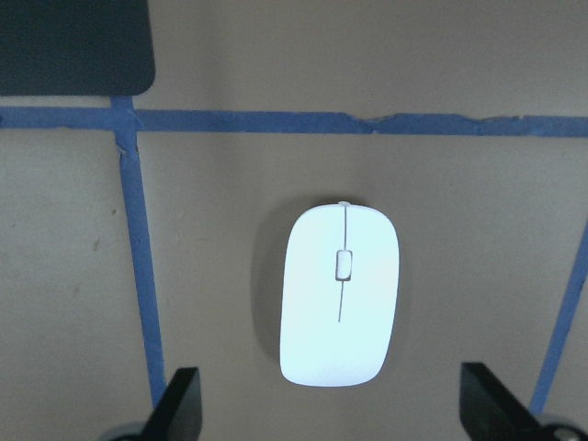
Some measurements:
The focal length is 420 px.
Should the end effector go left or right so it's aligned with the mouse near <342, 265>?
right
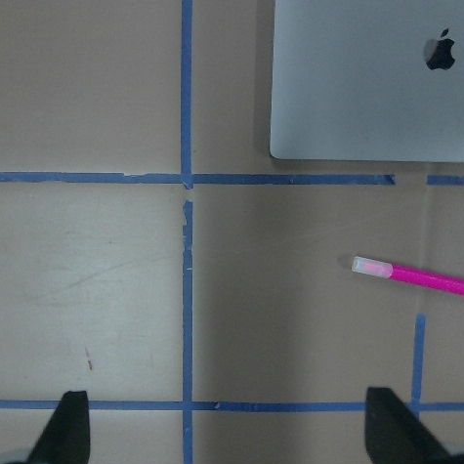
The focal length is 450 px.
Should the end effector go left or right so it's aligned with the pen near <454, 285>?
right
